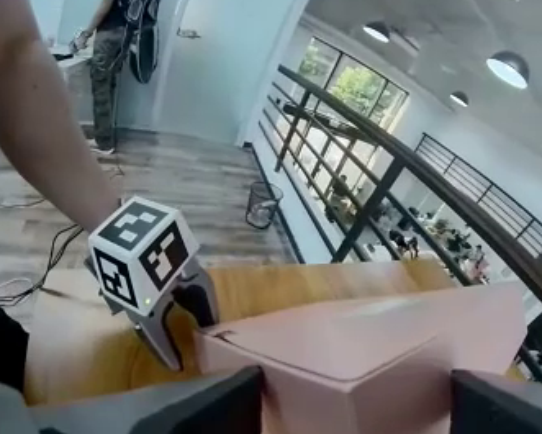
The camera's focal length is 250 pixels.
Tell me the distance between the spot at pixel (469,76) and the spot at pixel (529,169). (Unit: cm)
About 274.3cm
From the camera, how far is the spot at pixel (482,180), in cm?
About 480.6cm
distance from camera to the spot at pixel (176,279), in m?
About 0.284m
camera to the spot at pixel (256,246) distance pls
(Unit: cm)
About 171.3cm
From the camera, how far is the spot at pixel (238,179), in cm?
About 236.7cm
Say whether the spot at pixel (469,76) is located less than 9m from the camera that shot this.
Yes
